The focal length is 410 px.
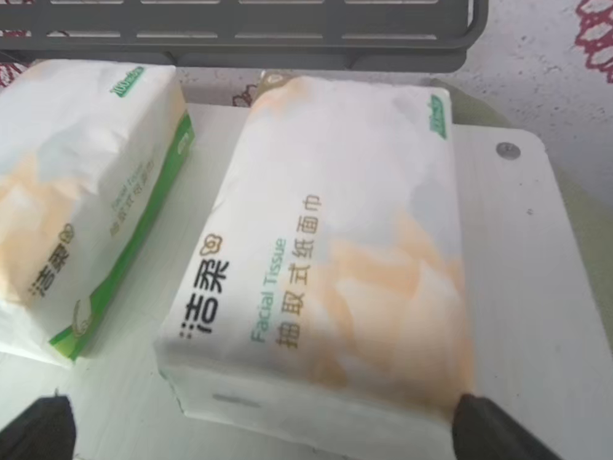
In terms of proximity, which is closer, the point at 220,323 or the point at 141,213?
the point at 220,323

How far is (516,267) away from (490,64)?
0.325 metres

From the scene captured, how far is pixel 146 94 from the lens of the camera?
18.8 centimetres

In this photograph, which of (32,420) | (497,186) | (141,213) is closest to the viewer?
(32,420)

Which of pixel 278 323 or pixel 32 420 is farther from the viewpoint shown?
pixel 278 323

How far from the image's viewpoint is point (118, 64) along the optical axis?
19.8 cm

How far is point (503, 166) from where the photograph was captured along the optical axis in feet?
0.764

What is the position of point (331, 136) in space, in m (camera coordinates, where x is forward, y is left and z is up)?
(0.173, -0.009, 0.037)

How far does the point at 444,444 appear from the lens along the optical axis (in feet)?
0.411

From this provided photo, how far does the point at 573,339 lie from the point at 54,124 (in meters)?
0.227

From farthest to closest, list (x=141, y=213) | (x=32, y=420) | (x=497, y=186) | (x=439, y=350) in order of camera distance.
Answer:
(x=497, y=186) → (x=141, y=213) → (x=439, y=350) → (x=32, y=420)

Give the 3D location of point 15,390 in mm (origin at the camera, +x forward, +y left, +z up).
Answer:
(158, 116, -59)

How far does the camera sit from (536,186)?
0.225 meters

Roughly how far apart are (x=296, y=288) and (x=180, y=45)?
0.836 feet

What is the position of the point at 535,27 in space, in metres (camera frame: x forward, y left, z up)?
(0.417, -0.222, 0.187)

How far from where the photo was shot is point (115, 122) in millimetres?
173

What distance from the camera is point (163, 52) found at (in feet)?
1.049

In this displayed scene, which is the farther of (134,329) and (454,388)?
(134,329)

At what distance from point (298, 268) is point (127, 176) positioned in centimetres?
9.2

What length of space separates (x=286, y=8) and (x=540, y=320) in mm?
280

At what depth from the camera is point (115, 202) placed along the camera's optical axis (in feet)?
0.551

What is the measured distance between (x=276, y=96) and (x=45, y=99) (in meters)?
0.109

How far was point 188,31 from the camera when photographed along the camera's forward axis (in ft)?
1.111
